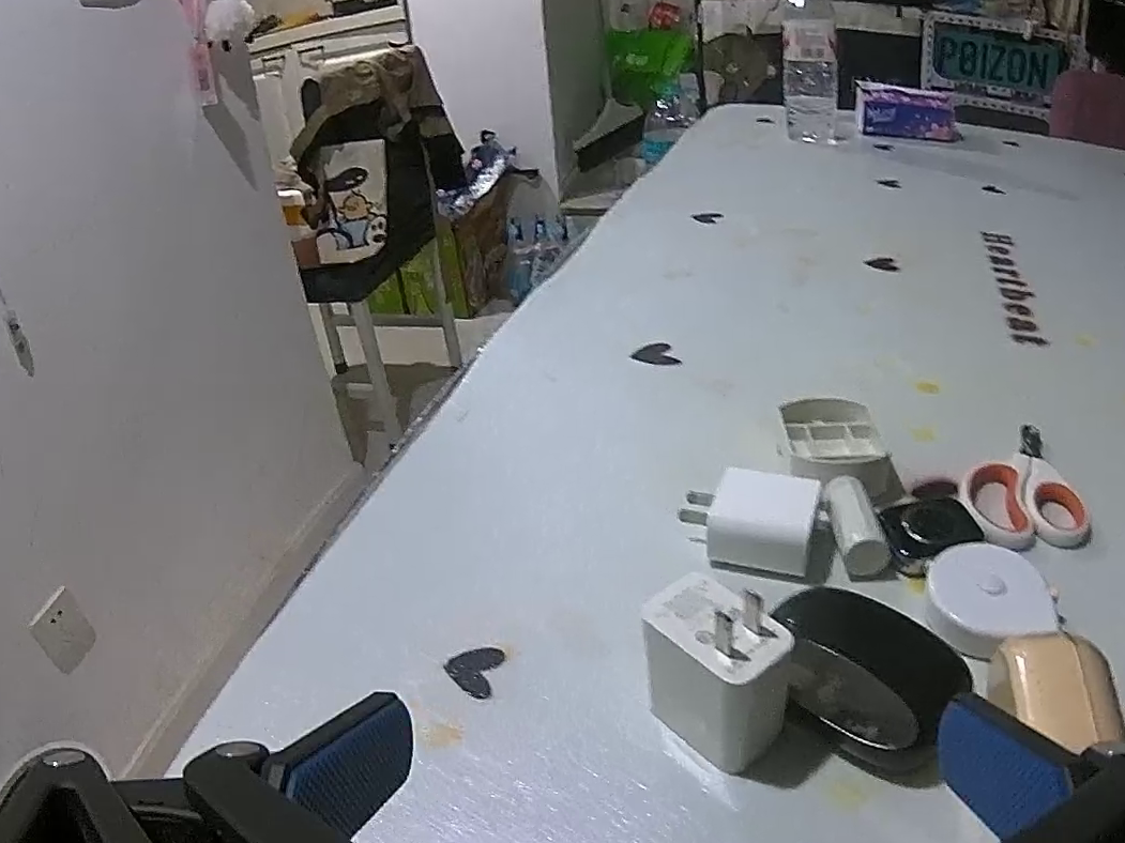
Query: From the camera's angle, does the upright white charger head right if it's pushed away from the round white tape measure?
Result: no
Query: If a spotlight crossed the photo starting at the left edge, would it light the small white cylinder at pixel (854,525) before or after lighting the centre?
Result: after
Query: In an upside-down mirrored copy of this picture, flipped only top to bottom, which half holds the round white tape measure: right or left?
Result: right
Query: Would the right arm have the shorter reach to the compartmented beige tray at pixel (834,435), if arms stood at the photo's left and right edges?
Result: yes
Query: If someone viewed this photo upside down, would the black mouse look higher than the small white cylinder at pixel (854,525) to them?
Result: yes
